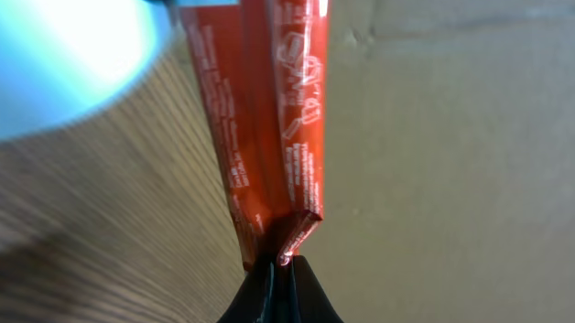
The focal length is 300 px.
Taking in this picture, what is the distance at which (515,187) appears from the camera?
0.29 m

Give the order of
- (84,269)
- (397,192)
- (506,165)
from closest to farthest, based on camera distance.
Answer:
1. (84,269)
2. (506,165)
3. (397,192)

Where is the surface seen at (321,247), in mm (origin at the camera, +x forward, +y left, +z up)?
(420, -48, -121)

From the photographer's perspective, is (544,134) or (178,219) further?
(544,134)

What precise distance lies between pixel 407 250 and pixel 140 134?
1.218 feet

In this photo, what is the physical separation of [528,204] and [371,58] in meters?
0.24

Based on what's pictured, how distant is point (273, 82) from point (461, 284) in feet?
1.68

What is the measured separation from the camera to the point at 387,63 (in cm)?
21.0

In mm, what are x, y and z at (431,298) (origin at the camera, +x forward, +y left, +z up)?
(505, -246, -234)

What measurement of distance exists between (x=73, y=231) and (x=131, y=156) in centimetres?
4.3

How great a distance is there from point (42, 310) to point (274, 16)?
117 millimetres

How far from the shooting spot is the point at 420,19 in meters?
0.19

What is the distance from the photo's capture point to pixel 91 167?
4.61 inches

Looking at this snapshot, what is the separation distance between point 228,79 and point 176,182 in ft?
0.38

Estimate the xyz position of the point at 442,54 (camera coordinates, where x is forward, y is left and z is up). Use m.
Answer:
(0.202, -0.106, 0.073)

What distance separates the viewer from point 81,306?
10.9 cm

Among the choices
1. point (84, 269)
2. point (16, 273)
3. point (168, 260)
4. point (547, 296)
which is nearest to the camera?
point (16, 273)

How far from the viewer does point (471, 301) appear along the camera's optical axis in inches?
19.34

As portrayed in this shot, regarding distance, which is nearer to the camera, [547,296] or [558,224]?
[558,224]

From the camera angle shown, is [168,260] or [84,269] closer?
[84,269]

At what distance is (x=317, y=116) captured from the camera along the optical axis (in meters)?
0.08

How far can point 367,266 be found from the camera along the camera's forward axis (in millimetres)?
449

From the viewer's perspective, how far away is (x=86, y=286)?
11.2 cm
